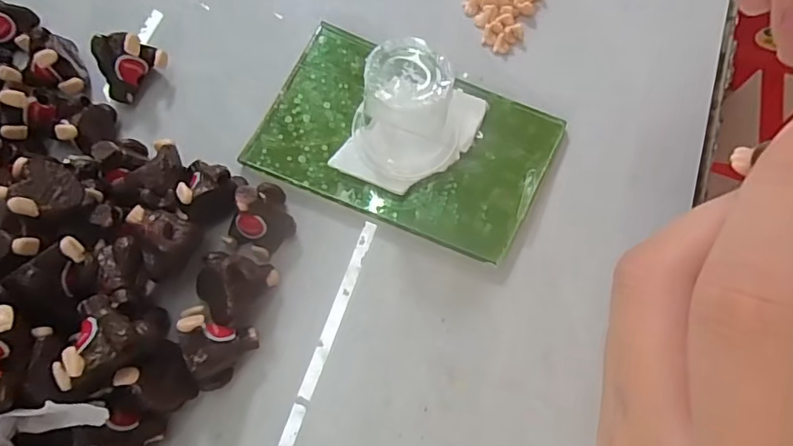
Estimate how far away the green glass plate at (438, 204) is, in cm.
19.9
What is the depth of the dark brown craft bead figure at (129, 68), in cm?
20.0
